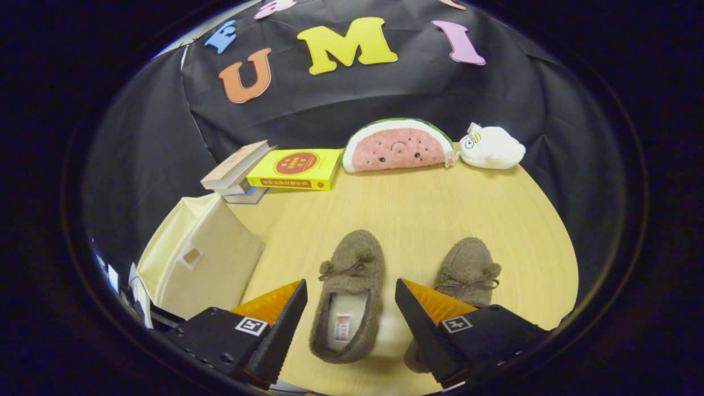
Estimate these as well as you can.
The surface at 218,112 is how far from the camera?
67.8 centimeters, roughly.
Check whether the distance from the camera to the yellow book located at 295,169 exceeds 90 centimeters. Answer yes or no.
No.
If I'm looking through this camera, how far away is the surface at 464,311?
Looks like 7.1 centimeters.
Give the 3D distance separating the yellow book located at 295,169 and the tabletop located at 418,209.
It's about 34.7 centimeters.
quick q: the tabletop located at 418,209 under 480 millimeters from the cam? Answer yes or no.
Yes.
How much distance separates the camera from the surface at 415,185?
The surface at 415,185 sits about 42.4 centimeters away.
